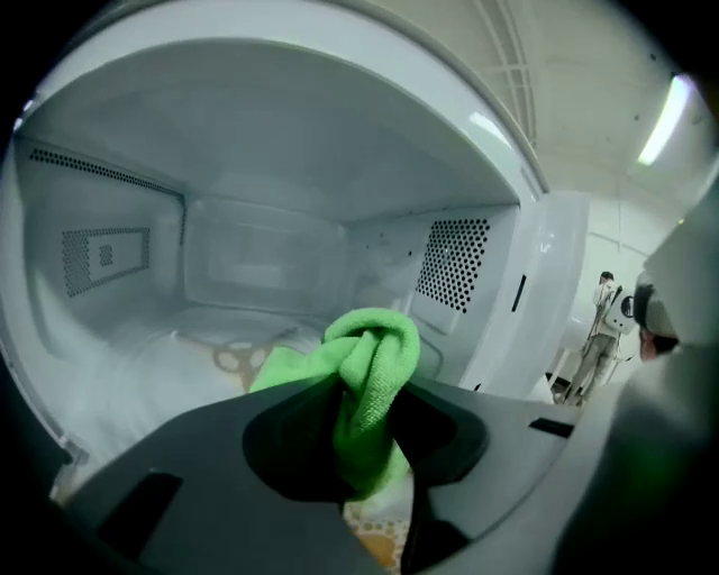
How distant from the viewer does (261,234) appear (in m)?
0.245

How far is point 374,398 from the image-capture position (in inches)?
2.77

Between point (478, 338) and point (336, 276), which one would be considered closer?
point (478, 338)

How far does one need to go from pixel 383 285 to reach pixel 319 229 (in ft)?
0.555

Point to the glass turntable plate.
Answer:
[169, 366]

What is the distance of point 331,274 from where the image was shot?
1.013 feet

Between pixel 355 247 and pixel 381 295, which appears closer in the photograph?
pixel 381 295

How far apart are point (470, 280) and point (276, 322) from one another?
0.850ft

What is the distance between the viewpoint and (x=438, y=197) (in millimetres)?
97

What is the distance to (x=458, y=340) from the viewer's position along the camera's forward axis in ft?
0.305

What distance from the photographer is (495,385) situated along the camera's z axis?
96mm

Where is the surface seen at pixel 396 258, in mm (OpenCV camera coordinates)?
(35, -29, 167)

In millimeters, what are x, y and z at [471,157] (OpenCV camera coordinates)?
(43, -51, 50)

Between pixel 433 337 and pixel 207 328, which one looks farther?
pixel 207 328

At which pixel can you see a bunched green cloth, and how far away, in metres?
(371,344), 0.091 metres

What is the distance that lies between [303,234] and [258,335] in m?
0.174

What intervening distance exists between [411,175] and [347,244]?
22.3 centimetres

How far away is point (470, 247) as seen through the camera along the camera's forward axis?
9.1cm

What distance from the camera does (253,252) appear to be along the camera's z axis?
0.815 ft
